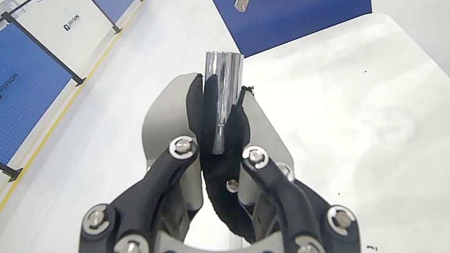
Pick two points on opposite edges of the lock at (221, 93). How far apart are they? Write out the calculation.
True size: about 5.0 cm
Edge pixels: (216, 154), (225, 52)
Apparent size = sqrt((225 - 216)^2 + (154 - 52)^2) = 102 px
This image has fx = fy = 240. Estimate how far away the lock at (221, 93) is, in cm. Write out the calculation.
Depth = focal length * true size / apparent size = 240 * 5.0 / 102 = 11.8 cm
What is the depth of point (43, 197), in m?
1.824
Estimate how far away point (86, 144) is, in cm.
206.5
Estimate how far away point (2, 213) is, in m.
1.987
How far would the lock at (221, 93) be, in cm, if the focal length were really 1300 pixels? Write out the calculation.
Depth = focal length * true size / apparent size = 1300 * 5.0 / 102 = 63.7 cm
